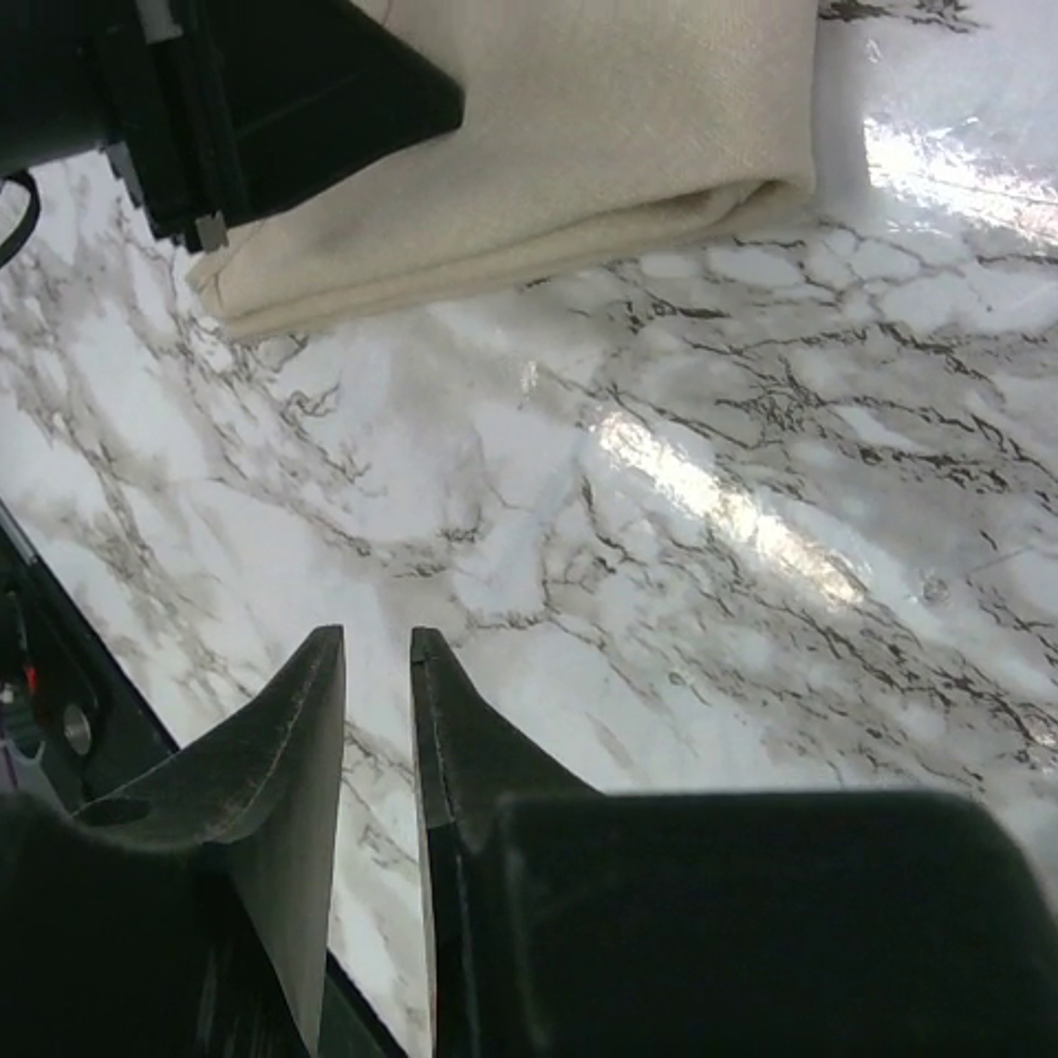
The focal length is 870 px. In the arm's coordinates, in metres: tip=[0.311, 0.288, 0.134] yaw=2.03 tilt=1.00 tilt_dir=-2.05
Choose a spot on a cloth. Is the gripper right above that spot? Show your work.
Cloth: at (633, 126)
Going straight down, the gripper lands at: (684, 562)
Gap right in the picture ≈ -0.006 m
Gap up in the picture ≈ 0.110 m
Picture right, in the arm's axes = (cos(yaw), sin(yaw)) = (cos(2.03), sin(2.03)) = (-0.443, 0.896)
Picture up, in the arm's axes = (-sin(yaw), cos(yaw)) = (-0.896, -0.443)
Move = gap right × picture right + gap up × picture up = -0.006 × (-0.443, 0.896) + 0.110 × (-0.896, -0.443) = (-0.096, -0.054) m
Target = tip + move = (0.311, 0.288) + (-0.096, -0.054) = (0.215, 0.234) m
Length of the move = √((-0.096)² + (-0.054)²) = 0.110 m
Lined up (within 0.02 m)? 0.110 ≥ 0.02, so no
